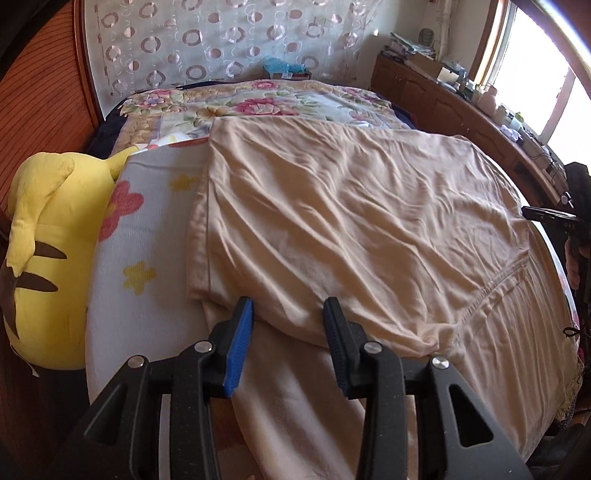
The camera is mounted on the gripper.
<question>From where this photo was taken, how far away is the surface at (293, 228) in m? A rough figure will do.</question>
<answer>0.14</answer>
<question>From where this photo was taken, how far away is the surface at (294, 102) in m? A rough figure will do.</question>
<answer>0.86</answer>
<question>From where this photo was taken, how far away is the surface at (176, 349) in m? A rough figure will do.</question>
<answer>0.10</answer>
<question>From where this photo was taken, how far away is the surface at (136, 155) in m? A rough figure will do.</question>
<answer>0.19</answer>
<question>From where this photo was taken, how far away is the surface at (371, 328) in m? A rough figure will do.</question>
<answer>0.12</answer>
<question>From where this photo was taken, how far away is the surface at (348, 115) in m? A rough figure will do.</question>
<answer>0.87</answer>
